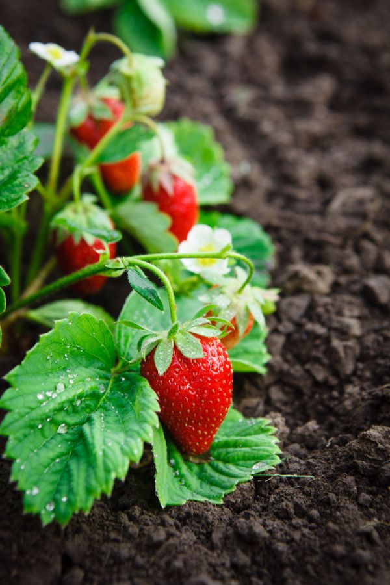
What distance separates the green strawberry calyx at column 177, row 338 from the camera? Maybe 12.3 inches.
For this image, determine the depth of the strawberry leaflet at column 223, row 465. Its depth is about 13.0 inches.
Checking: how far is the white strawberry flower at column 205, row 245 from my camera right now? 13.8 inches, roughly.
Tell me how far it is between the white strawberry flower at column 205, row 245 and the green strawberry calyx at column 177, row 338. Close to 2.0 inches.
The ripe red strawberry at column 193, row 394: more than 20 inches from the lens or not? No.
